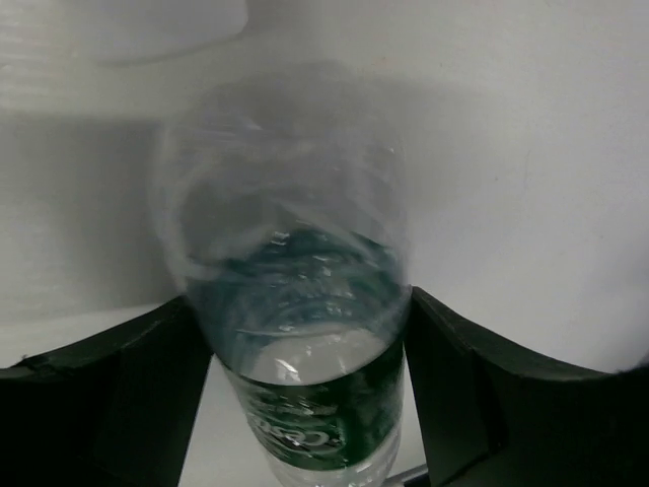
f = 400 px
Relative to the camera, the green label @ (328, 425) sits at a depth of 5 inches.
